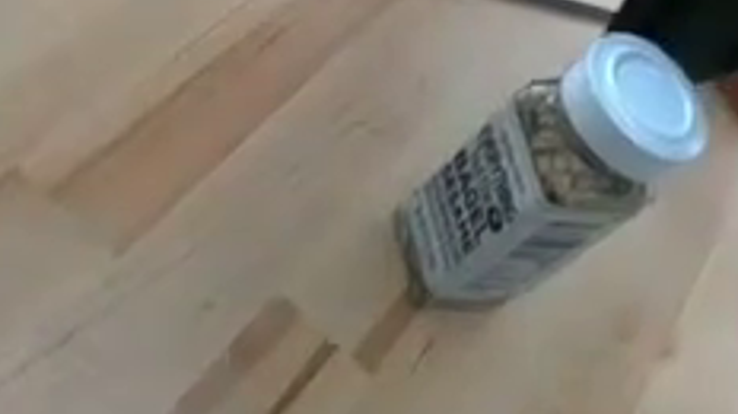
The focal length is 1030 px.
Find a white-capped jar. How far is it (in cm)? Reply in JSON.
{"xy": [599, 128], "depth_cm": 28.7}
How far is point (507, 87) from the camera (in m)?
0.449
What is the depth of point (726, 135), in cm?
51.1
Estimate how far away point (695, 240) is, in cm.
46.3
